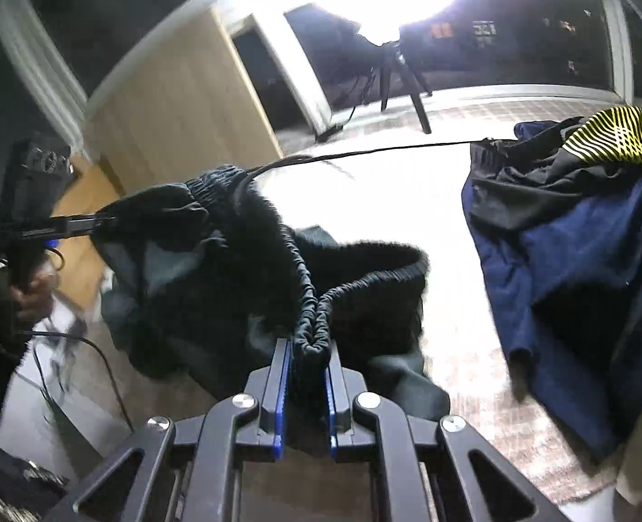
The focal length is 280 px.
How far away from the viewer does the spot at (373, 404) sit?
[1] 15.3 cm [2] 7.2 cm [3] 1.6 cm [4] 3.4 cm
[2] 7.2 cm
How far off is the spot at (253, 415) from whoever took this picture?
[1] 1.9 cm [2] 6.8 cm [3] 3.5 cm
[2] 6.8 cm
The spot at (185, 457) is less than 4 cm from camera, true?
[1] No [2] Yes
[1] No
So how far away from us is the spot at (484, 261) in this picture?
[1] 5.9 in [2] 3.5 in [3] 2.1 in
[1] 5.9 in
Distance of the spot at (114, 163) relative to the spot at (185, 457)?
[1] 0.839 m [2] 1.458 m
[1] 0.839 m
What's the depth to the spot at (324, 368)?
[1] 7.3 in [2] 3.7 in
[2] 3.7 in
